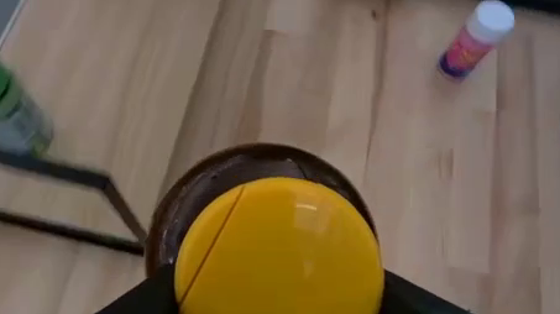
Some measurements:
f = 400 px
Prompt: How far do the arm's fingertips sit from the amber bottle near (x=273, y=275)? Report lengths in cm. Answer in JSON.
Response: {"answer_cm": 2.6}

